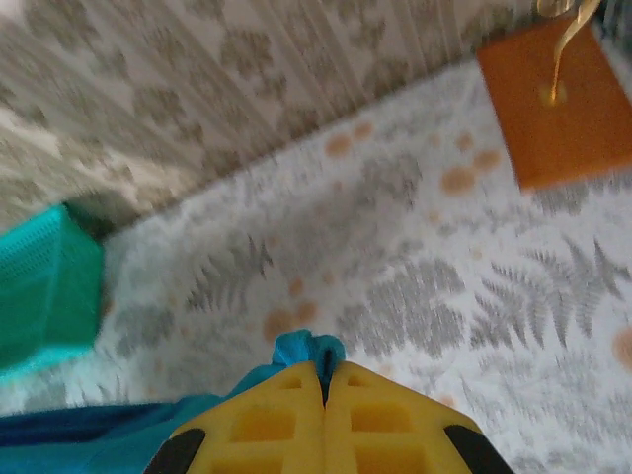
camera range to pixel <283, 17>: 0.439 meters.
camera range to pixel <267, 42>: 0.462 meters.
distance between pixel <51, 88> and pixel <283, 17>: 0.292 meters.
